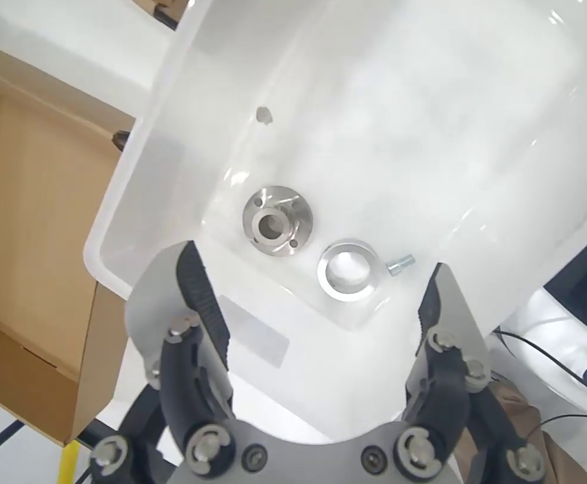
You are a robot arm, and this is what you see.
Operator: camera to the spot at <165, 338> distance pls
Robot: I'd say 3.3 in.
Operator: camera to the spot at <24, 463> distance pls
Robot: I'd say 66.0 in.
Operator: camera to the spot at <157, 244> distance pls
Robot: I'd say 8.2 in.
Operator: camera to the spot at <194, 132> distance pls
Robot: I'd say 7.2 in.
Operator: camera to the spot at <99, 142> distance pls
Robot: I'd say 9.4 in.
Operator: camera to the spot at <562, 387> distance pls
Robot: I'd say 17.8 in.
